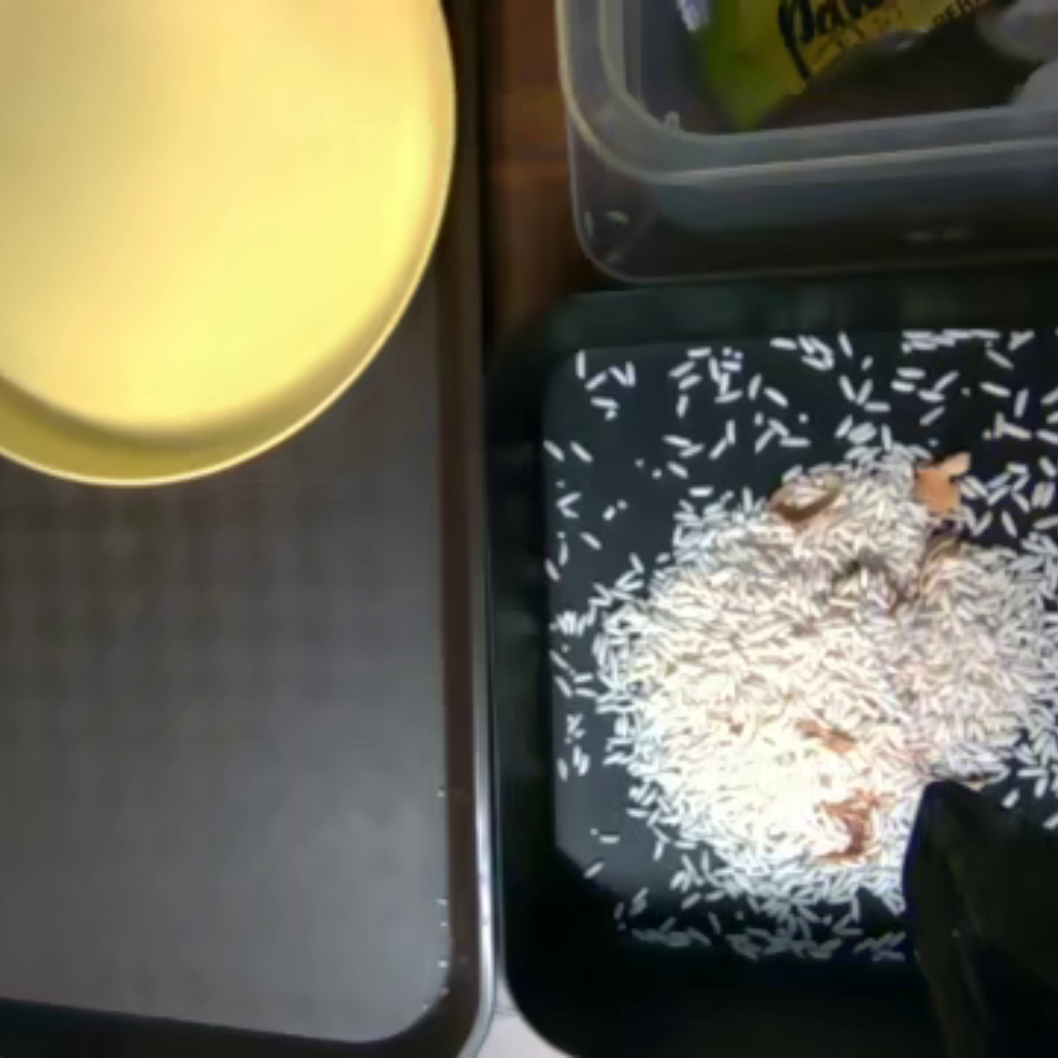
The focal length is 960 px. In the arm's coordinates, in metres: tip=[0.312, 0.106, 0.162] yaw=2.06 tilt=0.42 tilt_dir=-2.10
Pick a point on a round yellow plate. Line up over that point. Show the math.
Round yellow plate: at (142, 174)
Going straight down, the gripper lands at: (563, 604)
Offset right in the picture ≈ -0.123 m
Offset up in the picture ≈ 0.121 m
Picture right, in the arm's axes = (cos(yaw), sin(yaw)) = (cos(2.06), sin(2.06)) = (-0.470, 0.883)
Picture up, in the arm's axes = (-sin(yaw), cos(yaw)) = (-0.883, -0.470)
Move = offset right × picture right + offset up × picture up = -0.123 × (-0.470, 0.883) + 0.121 × (-0.883, -0.470) = (-0.049, -0.165) m
New position = tip + move = (0.312, 0.106) + (-0.049, -0.165) = (0.263, -0.059) m
Distance to move = √((-0.049)² + (-0.165)²) = 0.172 m
Lined up to begin with (within 0.02 m)? 0.172 ≥ 0.02, so no
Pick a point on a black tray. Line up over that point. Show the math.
Black tray: at (163, 665)
Going straight down, the gripper lands at: (563, 604)
Offset right in the picture ≈ -0.121 m
Offset up in the picture ≈ -0.024 m
Picture right, in the arm's axes = (cos(yaw), sin(yaw)) = (cos(2.06), sin(2.06)) = (-0.470, 0.883)
Picture up, in the arm's axes = (-sin(yaw), cos(yaw)) = (-0.883, -0.470)
Move = offset right × picture right + offset up × picture up = -0.121 × (-0.470, 0.883) + (-0.024) × (-0.883, -0.470) = (0.078, -0.096) m
New position = tip + move = (0.312, 0.106) + (0.078, -0.096) = (0.390, 0.010) m
Distance to move = √(0.078² + (-0.096)²) = 0.124 m
Lined up to begin with (within 0.02 m)? 0.124 ≥ 0.02, so no
